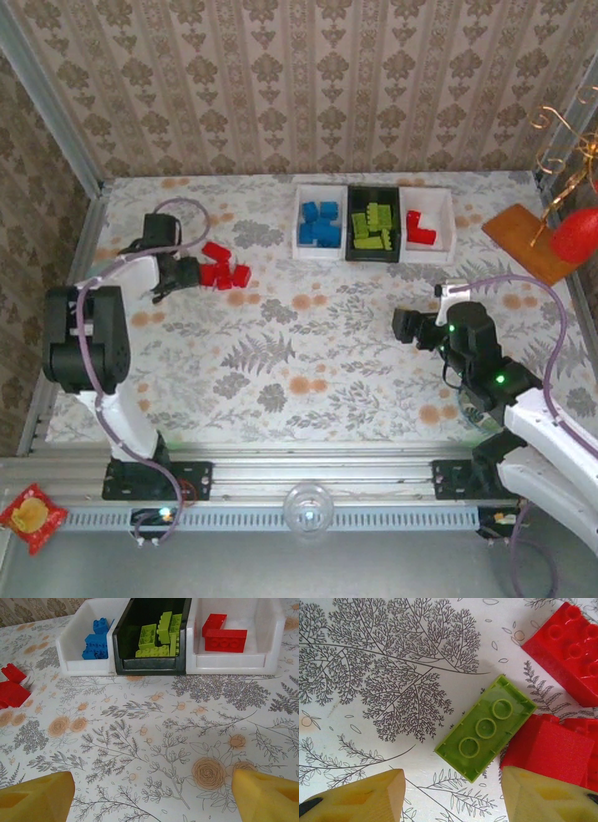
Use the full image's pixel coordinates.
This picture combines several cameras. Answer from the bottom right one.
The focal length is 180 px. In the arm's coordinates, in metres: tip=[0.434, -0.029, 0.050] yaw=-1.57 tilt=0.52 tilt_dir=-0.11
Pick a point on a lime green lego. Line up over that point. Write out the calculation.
Lime green lego: at (485, 727)
Spot straight below the gripper: (450, 765)
Error right in the picture ≈ 0.024 m
Error up in the picture ≈ 0.024 m
Picture right, in the arm's axes = (cos(yaw), sin(yaw)) = (cos(-1.57), sin(-1.57)) = (0.001, -1.000)
Picture up, in the arm's axes = (-sin(yaw), cos(yaw)) = (1.000, 0.001)
Move = error right * picture right + error up * picture up = 0.024 * (0.001, -1.000) + 0.024 * (1.000, 0.001) = (0.024, -0.024) m
New position = tip + move = (0.434, -0.029) + (0.024, -0.024) = (0.458, -0.053) m
Length of the move = sqrt(0.024^2 + (-0.024)^2) = 0.034 m
Lined up before the move (within 0.02 m)? 0.034 >= 0.02, so no
